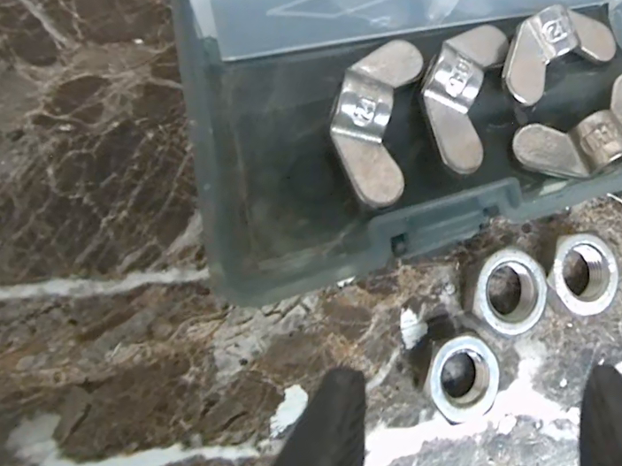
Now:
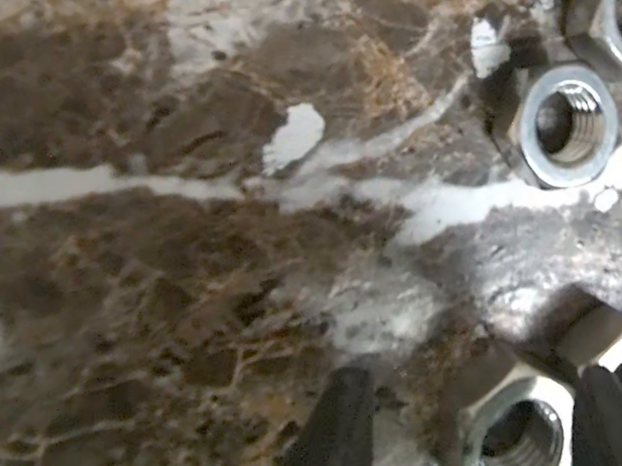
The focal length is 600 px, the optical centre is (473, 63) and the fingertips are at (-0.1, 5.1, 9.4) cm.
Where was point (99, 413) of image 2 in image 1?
out of view
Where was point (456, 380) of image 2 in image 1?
out of view
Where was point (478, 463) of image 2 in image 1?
out of view
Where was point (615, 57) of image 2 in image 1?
[491, 326]
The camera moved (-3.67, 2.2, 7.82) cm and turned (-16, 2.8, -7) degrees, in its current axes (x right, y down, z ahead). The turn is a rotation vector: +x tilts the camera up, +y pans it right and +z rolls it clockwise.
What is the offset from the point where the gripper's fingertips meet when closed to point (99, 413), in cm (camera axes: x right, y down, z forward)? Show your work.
In image 1: out of view, so can't triangulate
Depth by eye: about 9.2 cm
Right of the camera: about -5.8 cm
Down from the camera: about 5.1 cm
From the fingertips = (right, down, depth) - fingertips = (-5.8, 5.1, 9.2) - (-0.1, 5.1, 9.4) = (-5.7, 0.0, -0.2) cm
Is that point where the fingertips would close? no
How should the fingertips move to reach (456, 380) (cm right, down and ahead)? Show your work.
In image 1: out of view, so can't triangulate
Depth by eye: about 11.2 cm
Right of the camera: about -0.3 cm
Down from the camera: about 5.5 cm
From the fingertips = (right, down, depth) - fingertips = (-0.3, 5.5, 11.2) - (-0.1, 5.1, 9.4) = (-0.2, 0.4, 1.8) cm
Is that point where the fingertips would close? maybe
